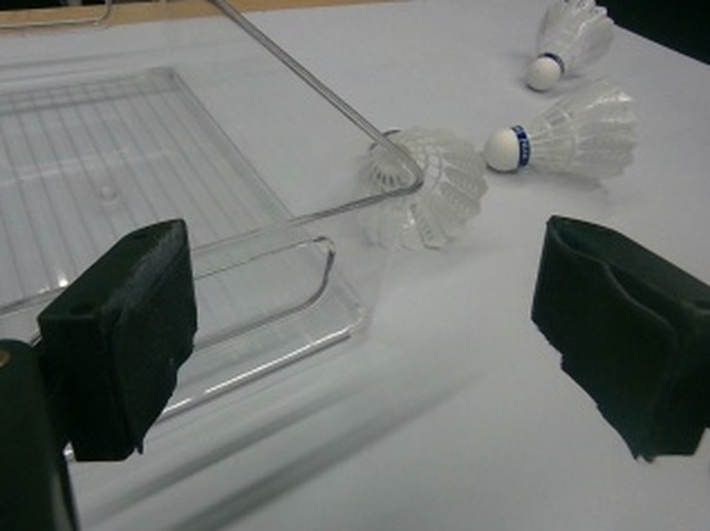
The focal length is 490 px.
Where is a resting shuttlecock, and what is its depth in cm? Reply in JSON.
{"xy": [574, 39], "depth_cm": 39.8}
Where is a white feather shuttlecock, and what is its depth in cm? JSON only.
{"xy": [422, 218], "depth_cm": 26.2}
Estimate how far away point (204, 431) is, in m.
0.167
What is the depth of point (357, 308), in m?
0.211
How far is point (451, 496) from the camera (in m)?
0.162
